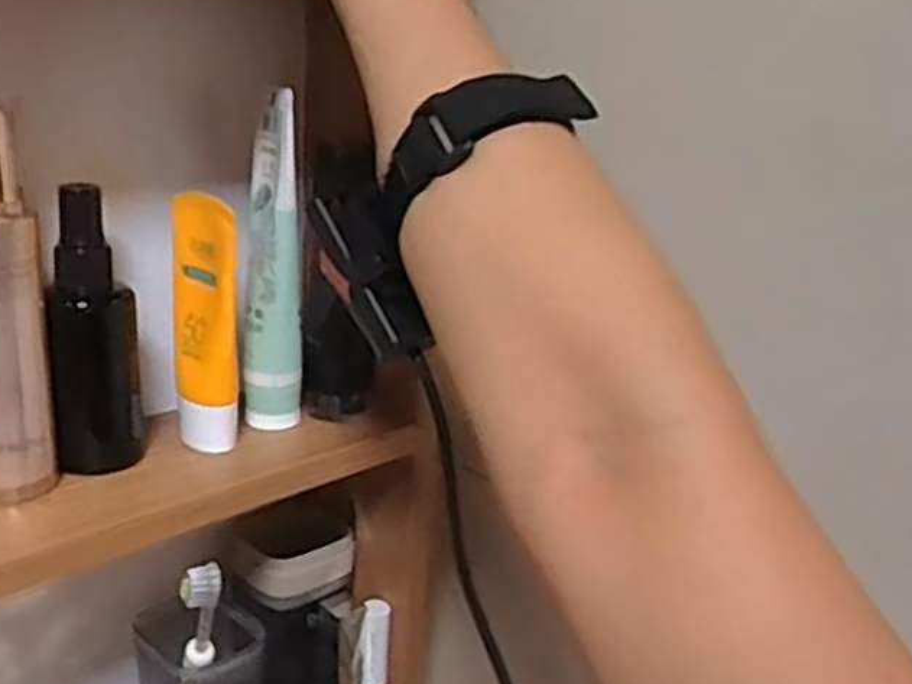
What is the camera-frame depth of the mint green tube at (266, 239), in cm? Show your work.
Edges: (273, 94), (273, 431)
True size parallel to the image plane ≈ 17.7 cm
Size in pixels = 431 - 94 = 337 px
Focal length ≈ 970 px
Distance = focal length × true size / size in pixels = 970 × 17.7 / 337 = 50.9 cm
